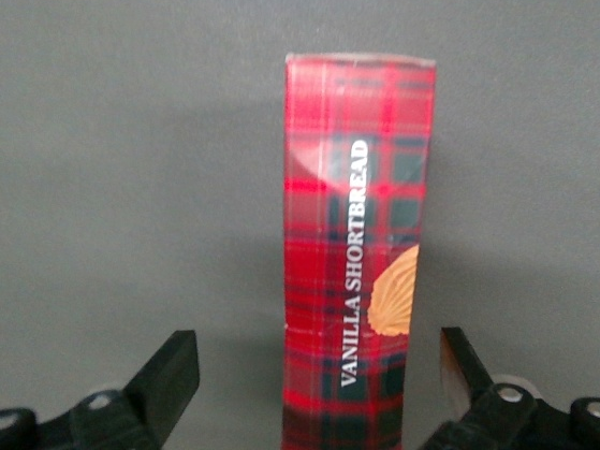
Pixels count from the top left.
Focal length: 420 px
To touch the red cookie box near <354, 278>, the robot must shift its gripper 1.4 centimeters right, 3.6 centimeters up and 3.8 centimeters back.
